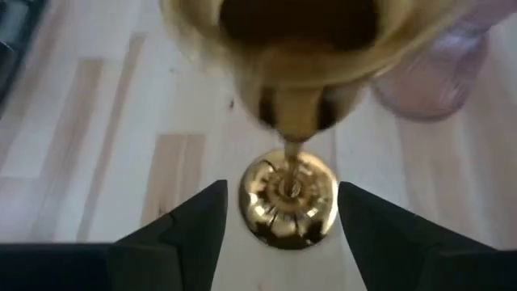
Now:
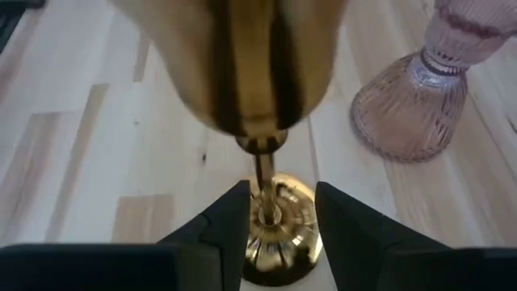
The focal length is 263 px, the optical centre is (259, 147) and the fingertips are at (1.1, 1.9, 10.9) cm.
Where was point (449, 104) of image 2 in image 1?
[467, 64]
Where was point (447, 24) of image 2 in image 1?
out of view
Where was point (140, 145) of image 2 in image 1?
[175, 91]
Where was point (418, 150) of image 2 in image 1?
[431, 110]
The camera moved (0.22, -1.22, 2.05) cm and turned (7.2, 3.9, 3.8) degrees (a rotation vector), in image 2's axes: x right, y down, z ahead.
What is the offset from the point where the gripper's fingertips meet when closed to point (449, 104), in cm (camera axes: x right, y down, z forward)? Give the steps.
Same point in image 1: (467, 64)
Lens distortion: small
With the camera's turn undone = (467, 64) rotated by (-7.2, -3.9, -3.8) degrees = (429, 90)
Disparity in x = 429 - 449 = -20 px
Pixels from centre = 429 - 259 = 170 px
Depth = (focal length · move right - pixels from centre · move ahead) / disparity = (263 · 0.22 - 170 · 2.05) / (-20) = (57.86 - 348.5) / (-20) = -290.64 / (-20) = 14.5 cm
Right of the camera = (x - centre x) · depth / focal length = (449 - 259) · 14.5 / 263 = 10.5 cm
Down from the camera = (y - centre y) · depth / focal length = (104 - 147) · 14.5 / 263 = -2.4 cm
Offset = (right, down, depth) - fingertips = (10.5, -2.4, 14.5) - (1.1, 1.9, 10.9) = (9.4, -4.3, 3.6) cm
Between the fingers? no
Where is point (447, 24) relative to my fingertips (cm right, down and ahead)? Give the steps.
Same point in image 1: out of view, so can't triangulate
Estimated depth ≈ 11.1 cm
Right of the camera ≈ 8.1 cm
Down from the camera ≈ -5.2 cm
Offset = (right, down, depth) - fingertips = (8.1, -5.2, 11.1) - (1.1, 1.9, 10.9) = (7.0, -7.1, 0.2) cm
Between the fingers? no
